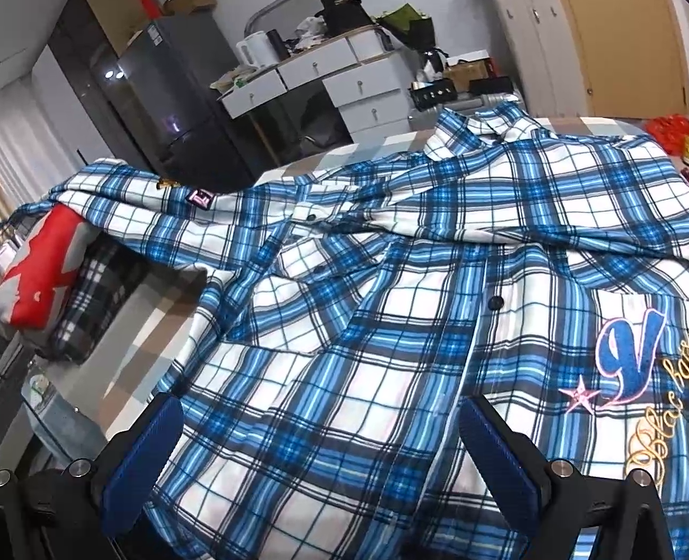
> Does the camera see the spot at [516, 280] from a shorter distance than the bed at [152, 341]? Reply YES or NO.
YES
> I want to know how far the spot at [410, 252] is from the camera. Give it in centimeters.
29.2 centimeters
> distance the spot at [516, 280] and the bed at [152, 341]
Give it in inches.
15.3 inches
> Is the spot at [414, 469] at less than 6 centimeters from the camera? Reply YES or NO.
NO
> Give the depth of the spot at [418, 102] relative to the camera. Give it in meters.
1.054 meters
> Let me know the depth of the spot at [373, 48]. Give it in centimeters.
116.8 centimeters
